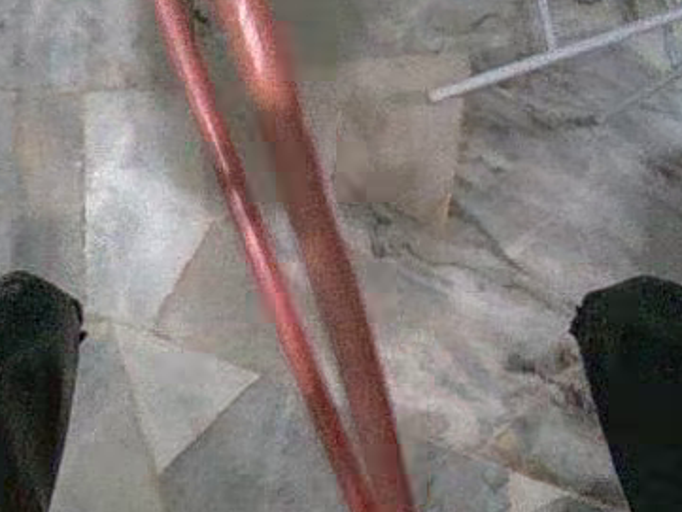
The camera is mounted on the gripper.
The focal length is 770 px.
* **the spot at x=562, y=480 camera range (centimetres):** 116.1
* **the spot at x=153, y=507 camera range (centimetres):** 80.6
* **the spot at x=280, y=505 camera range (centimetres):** 88.9
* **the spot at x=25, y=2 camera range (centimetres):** 85.9
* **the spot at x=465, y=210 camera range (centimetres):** 117.9
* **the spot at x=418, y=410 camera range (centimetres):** 104.0
